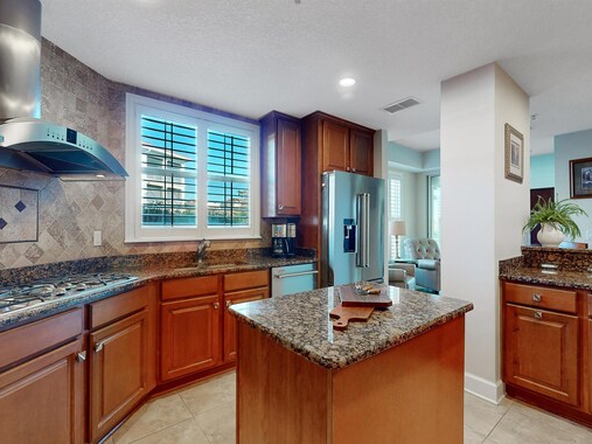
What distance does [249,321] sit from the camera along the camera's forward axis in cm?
118

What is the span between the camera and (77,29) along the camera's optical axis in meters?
1.92

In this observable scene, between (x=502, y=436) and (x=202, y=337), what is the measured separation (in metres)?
2.14

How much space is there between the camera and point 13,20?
1.59 metres

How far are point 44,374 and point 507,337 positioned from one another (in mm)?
2822

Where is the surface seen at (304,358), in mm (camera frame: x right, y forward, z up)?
(29, 960, -434)

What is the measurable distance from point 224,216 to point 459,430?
264 centimetres

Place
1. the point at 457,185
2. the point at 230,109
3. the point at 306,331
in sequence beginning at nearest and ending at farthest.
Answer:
the point at 306,331
the point at 457,185
the point at 230,109

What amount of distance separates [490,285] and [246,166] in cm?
261

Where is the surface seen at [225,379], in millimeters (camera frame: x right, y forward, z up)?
(-576, 2530, -1308)

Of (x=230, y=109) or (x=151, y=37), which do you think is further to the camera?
(x=230, y=109)

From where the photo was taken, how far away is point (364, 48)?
6.73 ft

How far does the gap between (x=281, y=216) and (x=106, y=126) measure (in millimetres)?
1806

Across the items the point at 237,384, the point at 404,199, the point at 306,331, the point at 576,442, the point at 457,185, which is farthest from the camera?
the point at 404,199

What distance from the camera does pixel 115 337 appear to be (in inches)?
73.3

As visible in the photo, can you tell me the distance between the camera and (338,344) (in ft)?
3.01

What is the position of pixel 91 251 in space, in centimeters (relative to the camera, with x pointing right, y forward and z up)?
(-157, 239, -23)

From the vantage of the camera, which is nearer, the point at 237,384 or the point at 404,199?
the point at 237,384

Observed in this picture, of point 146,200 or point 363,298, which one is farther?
point 146,200

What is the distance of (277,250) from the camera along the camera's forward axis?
3423 mm

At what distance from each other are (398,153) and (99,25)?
4.75 metres

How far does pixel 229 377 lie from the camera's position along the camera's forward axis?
2.55m

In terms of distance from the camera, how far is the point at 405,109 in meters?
3.12
